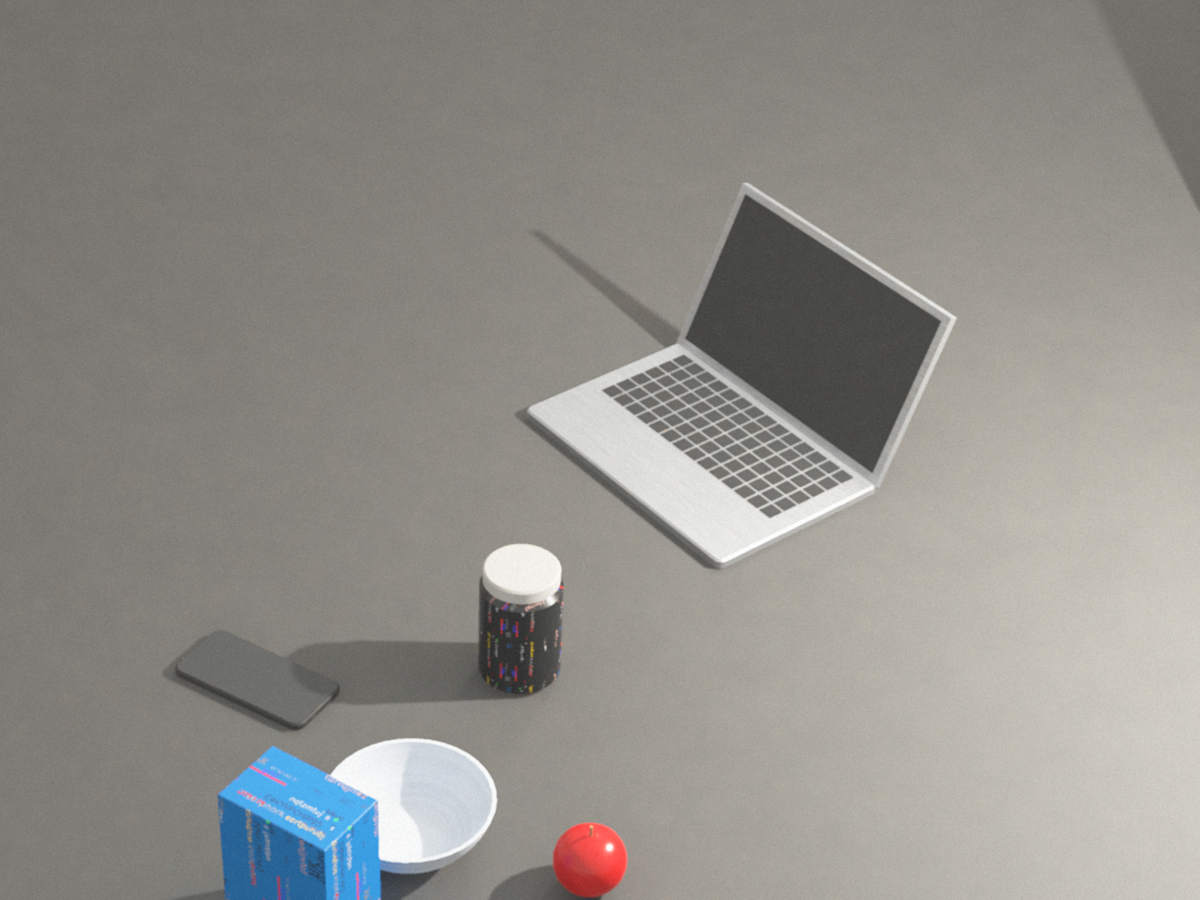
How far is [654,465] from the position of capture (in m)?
2.537

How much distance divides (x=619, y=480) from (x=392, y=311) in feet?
1.282

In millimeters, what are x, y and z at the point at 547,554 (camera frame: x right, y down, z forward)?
(-46, 92, 2247)

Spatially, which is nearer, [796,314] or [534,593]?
[534,593]

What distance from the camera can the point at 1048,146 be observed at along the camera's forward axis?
3102mm

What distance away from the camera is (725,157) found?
3052 mm

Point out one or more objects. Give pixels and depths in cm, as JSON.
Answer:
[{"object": "phone", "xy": [257, 679], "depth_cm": 226.9}, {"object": "laptop", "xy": [761, 390], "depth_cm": 262.8}]

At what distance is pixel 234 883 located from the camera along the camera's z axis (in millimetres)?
2004

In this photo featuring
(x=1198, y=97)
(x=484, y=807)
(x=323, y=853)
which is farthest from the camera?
(x=1198, y=97)

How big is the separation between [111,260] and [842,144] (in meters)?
0.891

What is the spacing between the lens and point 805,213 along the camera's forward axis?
2956 mm

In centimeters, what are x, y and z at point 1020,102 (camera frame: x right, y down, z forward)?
(52.7, -43.5, 318.8)

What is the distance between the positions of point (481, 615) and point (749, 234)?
601 millimetres

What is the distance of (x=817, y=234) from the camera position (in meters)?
2.579

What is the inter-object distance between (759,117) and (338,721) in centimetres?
118.2

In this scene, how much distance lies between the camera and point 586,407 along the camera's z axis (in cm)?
261.2

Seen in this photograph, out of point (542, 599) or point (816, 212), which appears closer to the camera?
point (542, 599)

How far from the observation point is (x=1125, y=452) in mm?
2604
